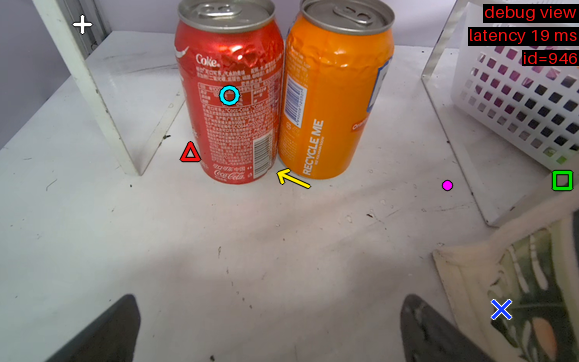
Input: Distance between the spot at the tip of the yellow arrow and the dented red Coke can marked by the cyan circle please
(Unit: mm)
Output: Roughly 90 millimetres in a straight line.
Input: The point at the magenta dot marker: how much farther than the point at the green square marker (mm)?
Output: The point at the magenta dot marker sits 65 millimetres further back.
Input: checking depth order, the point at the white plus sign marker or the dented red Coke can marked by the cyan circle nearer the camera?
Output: Should be the dented red Coke can marked by the cyan circle.
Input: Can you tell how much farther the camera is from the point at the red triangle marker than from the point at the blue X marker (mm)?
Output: 71 millimetres.
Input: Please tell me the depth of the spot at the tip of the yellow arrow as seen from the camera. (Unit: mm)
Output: 220 millimetres.
